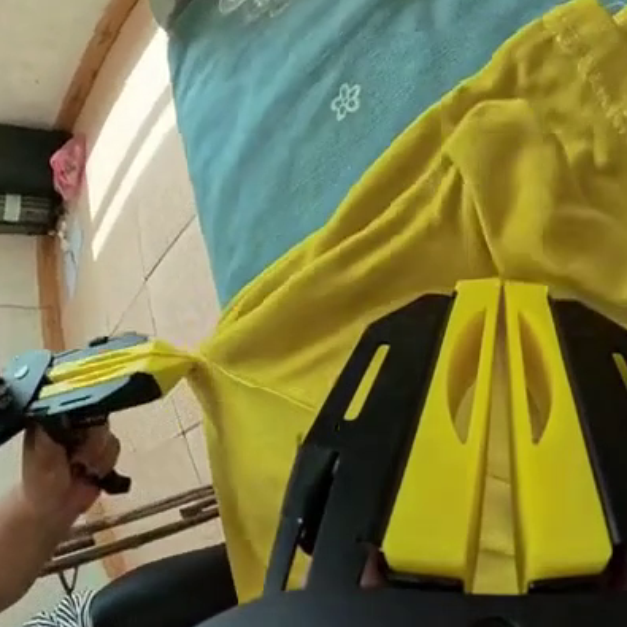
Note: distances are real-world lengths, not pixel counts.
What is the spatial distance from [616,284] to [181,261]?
1.555 m

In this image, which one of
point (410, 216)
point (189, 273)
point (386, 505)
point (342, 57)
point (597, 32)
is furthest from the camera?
point (189, 273)

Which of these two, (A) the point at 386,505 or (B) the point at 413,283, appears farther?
(B) the point at 413,283

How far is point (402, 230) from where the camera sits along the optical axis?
20.2cm

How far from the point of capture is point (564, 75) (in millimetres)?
143

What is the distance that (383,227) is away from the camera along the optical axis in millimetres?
207

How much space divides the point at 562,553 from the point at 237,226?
0.318 m

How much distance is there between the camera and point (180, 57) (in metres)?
0.402

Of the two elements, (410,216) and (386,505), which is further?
(410,216)

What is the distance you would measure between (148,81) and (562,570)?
2.244 metres

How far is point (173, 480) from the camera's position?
1790 millimetres

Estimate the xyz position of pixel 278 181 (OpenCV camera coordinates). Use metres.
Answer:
(-0.027, -0.087, 0.304)

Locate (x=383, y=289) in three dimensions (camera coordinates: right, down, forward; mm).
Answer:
(33, -11, 213)

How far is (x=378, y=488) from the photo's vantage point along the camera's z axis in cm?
7.1

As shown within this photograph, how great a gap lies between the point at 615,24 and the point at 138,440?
2.243m

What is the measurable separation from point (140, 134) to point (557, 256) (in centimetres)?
210.6

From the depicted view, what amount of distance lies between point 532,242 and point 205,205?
0.293m

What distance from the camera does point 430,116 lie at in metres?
0.192

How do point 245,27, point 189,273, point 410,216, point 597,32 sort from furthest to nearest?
1. point 189,273
2. point 245,27
3. point 410,216
4. point 597,32

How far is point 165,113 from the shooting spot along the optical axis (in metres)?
1.695

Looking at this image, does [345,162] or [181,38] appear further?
[181,38]

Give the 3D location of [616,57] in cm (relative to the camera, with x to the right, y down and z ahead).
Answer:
(10.7, -10.2, 12.5)

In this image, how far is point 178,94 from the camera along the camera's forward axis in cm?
41.2
